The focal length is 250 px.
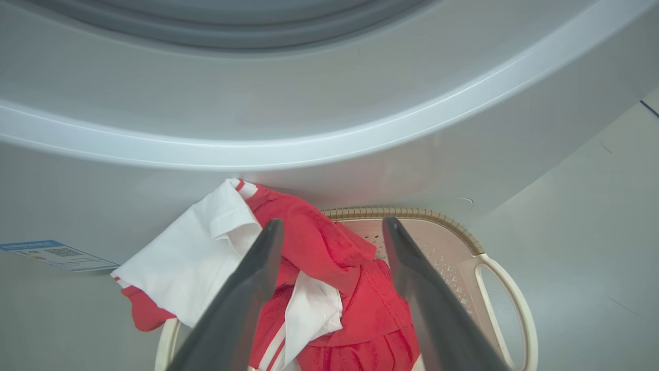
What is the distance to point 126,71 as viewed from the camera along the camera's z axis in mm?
131

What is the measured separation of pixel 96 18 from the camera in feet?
0.370

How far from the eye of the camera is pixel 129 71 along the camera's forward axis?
0.131 m

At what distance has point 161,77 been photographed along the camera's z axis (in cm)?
13.7

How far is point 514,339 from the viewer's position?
377 mm
